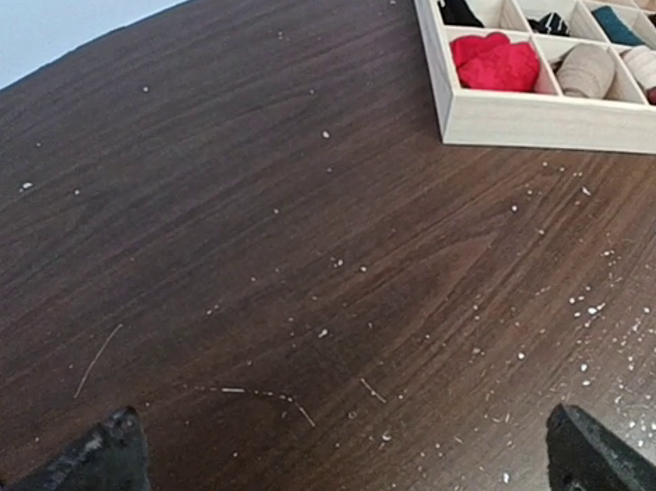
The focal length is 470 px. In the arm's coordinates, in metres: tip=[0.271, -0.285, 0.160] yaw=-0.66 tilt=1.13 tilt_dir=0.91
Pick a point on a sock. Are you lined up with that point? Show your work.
Sock: pixel (456, 10)
Going straight down, the gripper lands at: (345, 489)
Error right in the picture ≈ 0.102 m
Error up in the picture ≈ 0.383 m
Picture right, in the arm's axes = (cos(yaw), sin(yaw)) = (cos(-0.66), sin(-0.66)) = (0.790, -0.613)
Picture up, in the arm's axes = (-sin(yaw), cos(yaw)) = (0.613, 0.790)
Move = error right × picture right + error up × picture up = 0.102 × (0.790, -0.613) + 0.383 × (0.613, 0.790) = (0.315, 0.240) m
New position = tip + move = (0.271, -0.285) + (0.315, 0.240) = (0.586, -0.045) m
Distance to move = √(0.315² + 0.240²) = 0.396 m
Lined up (within 0.02 m)? 0.396 ≥ 0.02, so no
